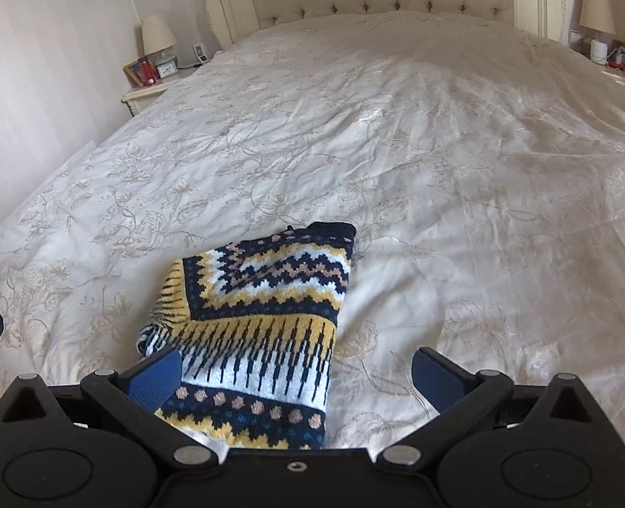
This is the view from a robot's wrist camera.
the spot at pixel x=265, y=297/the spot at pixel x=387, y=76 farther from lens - the spot at pixel x=387, y=76
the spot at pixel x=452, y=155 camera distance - 22in
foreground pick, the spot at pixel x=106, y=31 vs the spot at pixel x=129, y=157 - the spot at pixel x=129, y=157
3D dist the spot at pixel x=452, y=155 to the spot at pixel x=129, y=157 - 29in
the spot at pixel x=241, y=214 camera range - 21in
